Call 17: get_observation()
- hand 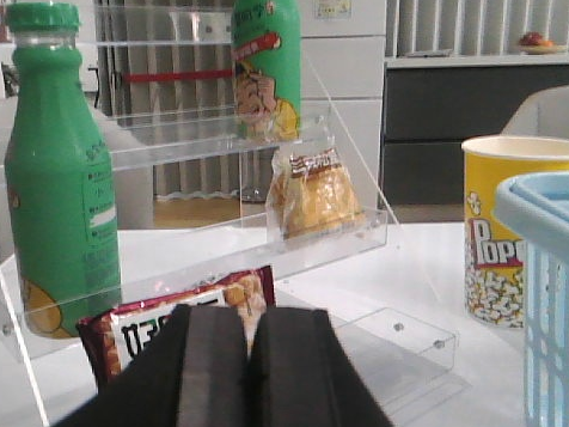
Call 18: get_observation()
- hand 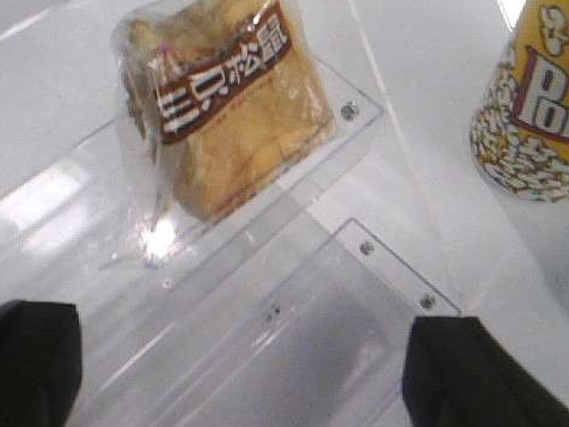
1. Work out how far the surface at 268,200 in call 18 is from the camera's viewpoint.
~38.4 cm.
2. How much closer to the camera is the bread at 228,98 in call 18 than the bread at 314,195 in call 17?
30.7 cm.
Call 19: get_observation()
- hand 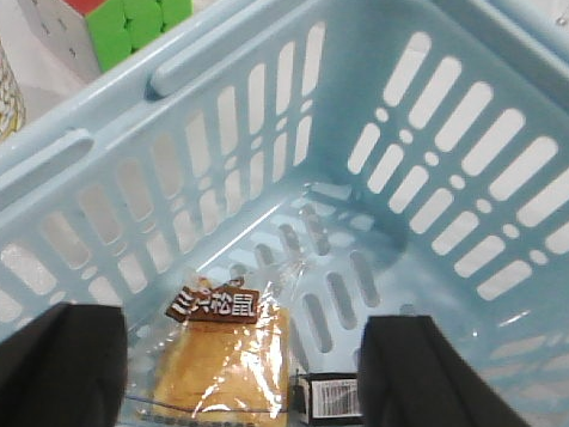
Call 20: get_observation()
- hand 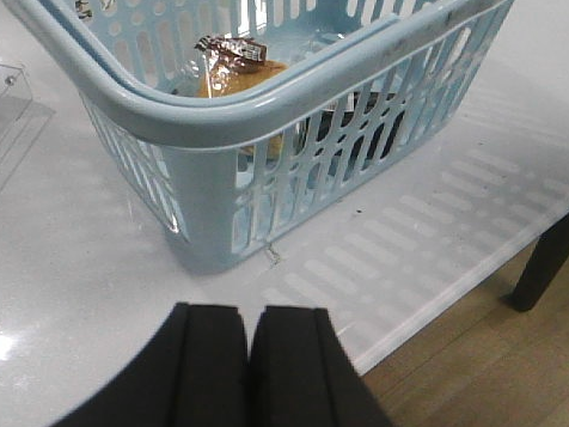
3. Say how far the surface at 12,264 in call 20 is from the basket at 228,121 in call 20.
~24.8 cm.
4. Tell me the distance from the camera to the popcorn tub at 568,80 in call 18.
~30.4 cm.
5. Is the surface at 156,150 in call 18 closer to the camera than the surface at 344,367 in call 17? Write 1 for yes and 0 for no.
0
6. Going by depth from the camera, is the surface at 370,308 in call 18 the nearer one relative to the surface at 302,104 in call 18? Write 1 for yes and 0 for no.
0
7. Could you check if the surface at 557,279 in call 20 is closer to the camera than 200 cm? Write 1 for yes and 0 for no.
1
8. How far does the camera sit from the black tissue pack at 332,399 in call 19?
~31.3 cm.
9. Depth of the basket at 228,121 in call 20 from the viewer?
~24.7 cm.
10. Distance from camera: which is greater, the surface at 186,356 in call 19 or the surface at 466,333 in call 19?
The surface at 466,333 in call 19.
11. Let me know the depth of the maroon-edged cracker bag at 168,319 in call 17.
~10.6 cm.
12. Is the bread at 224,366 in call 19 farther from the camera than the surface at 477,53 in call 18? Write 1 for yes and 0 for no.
0
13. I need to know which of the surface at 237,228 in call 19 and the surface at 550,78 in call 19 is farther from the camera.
The surface at 237,228 in call 19.
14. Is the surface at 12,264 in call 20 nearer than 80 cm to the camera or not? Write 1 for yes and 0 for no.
1
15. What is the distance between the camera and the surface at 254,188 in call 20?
~33.6 cm.
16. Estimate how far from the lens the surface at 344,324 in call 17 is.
~61.8 cm.
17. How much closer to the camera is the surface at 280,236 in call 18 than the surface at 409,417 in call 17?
9.6 cm.
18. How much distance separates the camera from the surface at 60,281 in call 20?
~40.4 cm.
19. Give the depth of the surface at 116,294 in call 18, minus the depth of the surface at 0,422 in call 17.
-11.2 cm.
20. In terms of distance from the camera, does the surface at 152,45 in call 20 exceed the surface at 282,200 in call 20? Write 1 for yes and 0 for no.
1
